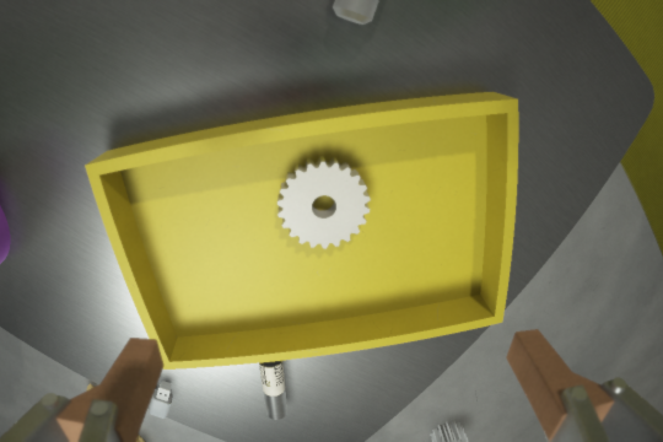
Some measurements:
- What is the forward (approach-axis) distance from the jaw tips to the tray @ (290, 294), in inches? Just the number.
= 3.8
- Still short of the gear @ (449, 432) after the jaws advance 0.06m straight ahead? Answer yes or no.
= Yes.
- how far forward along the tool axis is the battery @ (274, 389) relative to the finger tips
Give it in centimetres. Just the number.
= 8.4
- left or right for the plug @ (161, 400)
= left
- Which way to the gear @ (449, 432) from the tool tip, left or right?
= right
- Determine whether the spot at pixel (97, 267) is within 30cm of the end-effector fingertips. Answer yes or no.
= Yes.
